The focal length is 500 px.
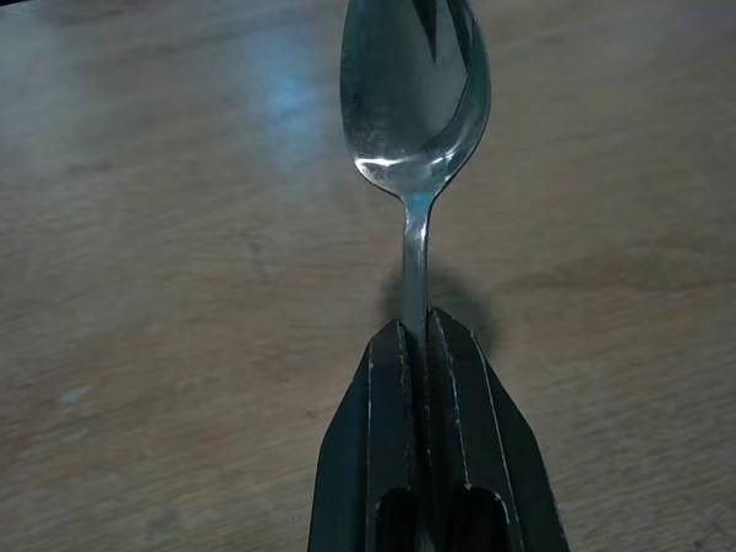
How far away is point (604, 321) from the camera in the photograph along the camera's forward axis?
0.514ft

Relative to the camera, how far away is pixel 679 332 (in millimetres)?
152

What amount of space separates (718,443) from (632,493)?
0.028m

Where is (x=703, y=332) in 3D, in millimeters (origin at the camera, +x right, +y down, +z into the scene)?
(103, 17, 151)

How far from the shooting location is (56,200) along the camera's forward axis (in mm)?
227

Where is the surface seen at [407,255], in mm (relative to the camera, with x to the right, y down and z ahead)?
(9, -5, 117)

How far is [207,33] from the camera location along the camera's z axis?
33.3cm

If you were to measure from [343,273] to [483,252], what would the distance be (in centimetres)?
5.0

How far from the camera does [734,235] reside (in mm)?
172

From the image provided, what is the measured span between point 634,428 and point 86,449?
15.5 centimetres

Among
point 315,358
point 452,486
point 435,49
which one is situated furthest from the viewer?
point 315,358

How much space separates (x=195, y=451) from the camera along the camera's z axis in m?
0.146

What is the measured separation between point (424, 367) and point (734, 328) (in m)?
0.119

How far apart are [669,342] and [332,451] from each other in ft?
0.405

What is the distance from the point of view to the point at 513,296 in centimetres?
16.6

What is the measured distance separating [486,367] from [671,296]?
112 mm

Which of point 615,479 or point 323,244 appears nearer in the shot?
point 615,479

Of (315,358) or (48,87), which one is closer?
(315,358)

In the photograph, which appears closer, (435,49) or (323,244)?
(435,49)

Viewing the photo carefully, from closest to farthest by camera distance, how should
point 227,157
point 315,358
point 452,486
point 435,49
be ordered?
1. point 452,486
2. point 435,49
3. point 315,358
4. point 227,157

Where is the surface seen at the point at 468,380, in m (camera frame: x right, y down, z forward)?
(0.016, 0.016, 0.077)

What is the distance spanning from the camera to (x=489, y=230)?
0.602ft

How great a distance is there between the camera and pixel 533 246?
177mm
